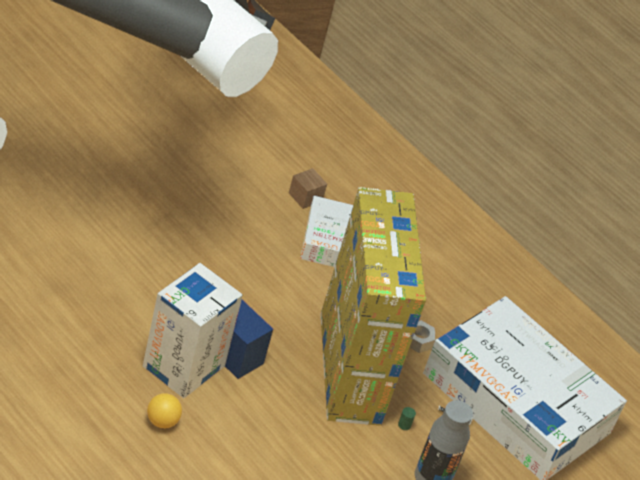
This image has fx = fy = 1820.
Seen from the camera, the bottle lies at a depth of 1.94 m.
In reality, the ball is 0.04 m wide.
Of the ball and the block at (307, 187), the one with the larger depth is the block.
